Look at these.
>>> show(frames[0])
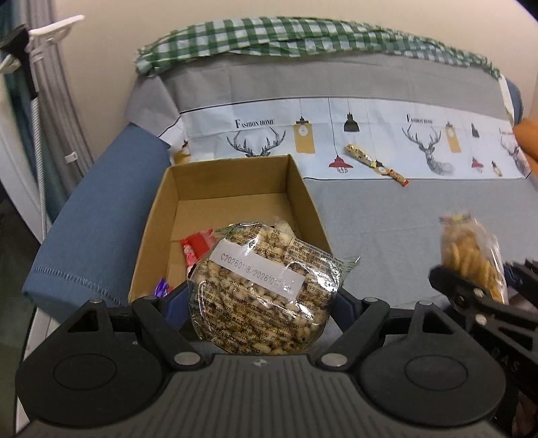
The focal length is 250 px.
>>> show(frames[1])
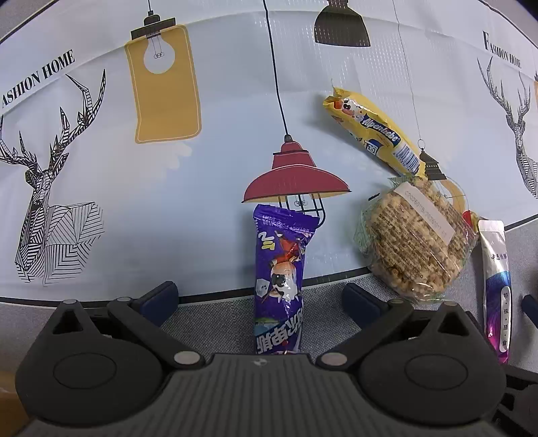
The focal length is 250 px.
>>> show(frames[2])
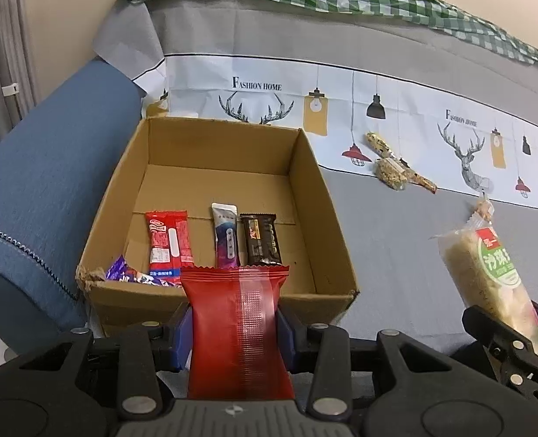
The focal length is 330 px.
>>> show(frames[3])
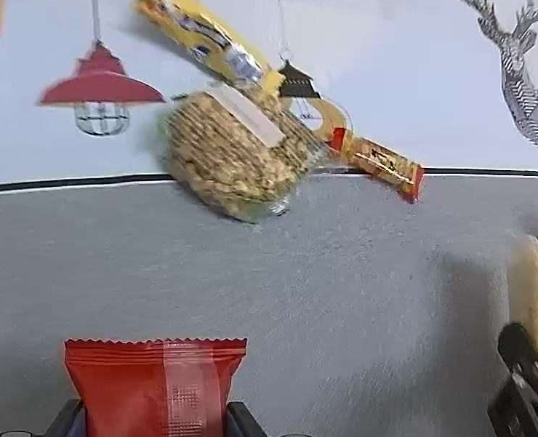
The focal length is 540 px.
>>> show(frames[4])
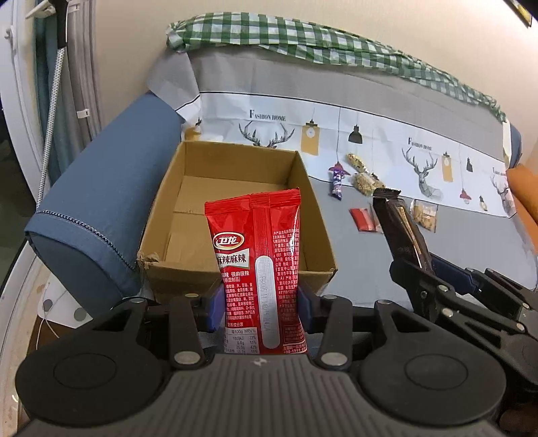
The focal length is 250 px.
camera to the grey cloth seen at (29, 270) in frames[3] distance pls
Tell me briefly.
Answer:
Approximately 0.254 m.
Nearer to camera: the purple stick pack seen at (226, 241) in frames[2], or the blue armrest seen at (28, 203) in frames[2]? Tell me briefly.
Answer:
That's the blue armrest.
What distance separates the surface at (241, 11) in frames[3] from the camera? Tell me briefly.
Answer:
It's about 0.374 m away.
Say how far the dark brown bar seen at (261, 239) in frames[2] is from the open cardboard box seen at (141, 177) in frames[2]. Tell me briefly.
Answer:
Looks like 0.240 m.
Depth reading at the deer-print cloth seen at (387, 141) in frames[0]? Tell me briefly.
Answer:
Close to 0.737 m.
